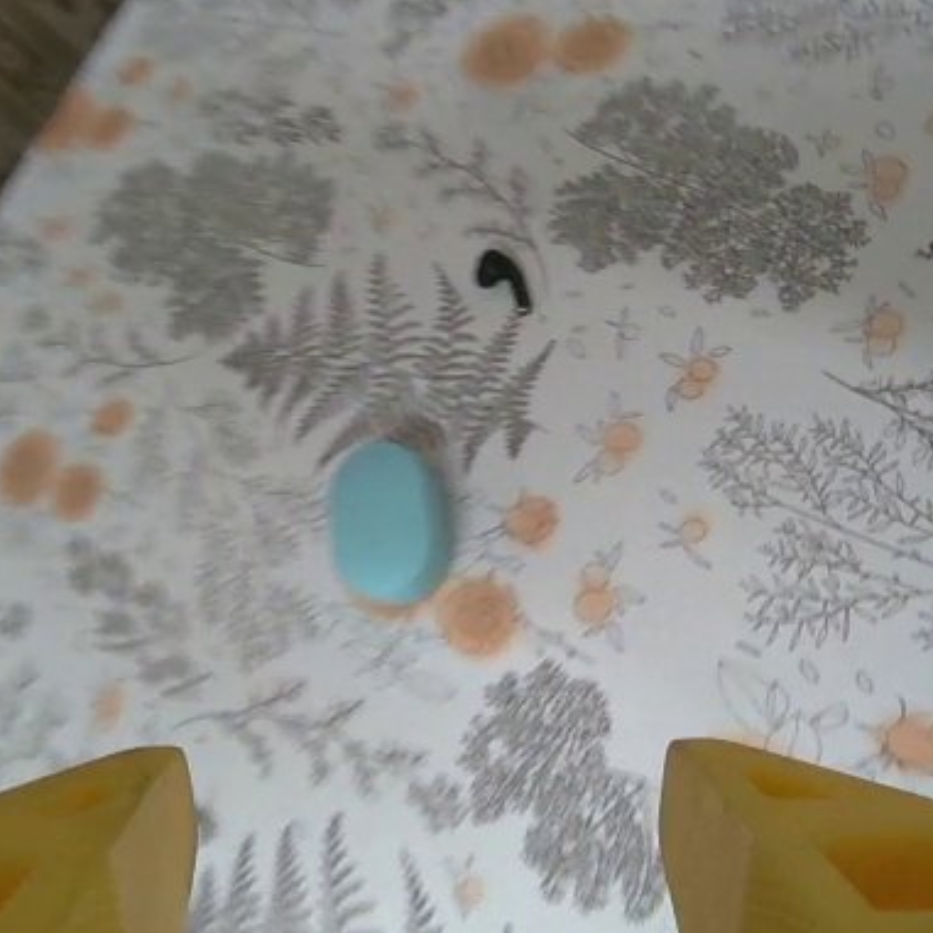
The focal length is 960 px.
* **estimated width of the closed turquoise oval pebble:** 5 centimeters
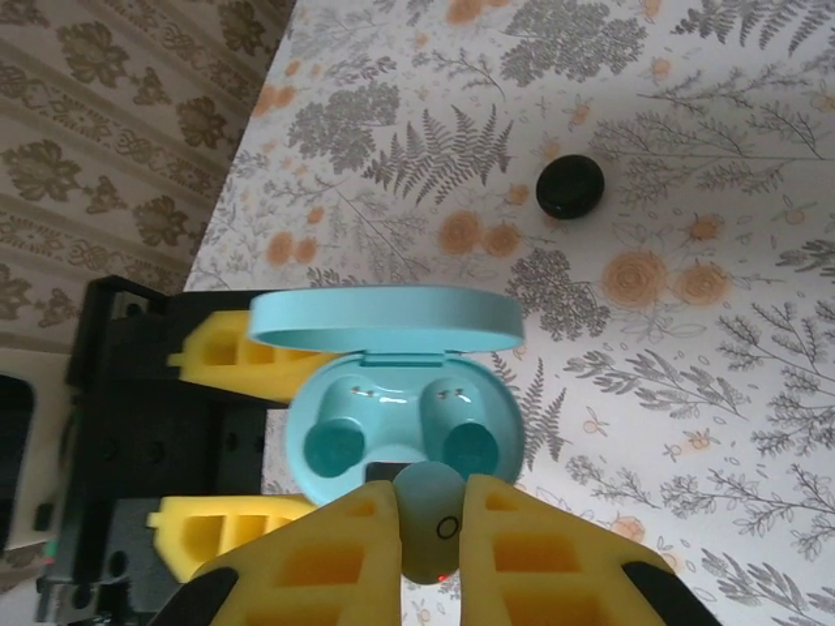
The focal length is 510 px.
* **estimated width of the black round disc:** 5 centimeters
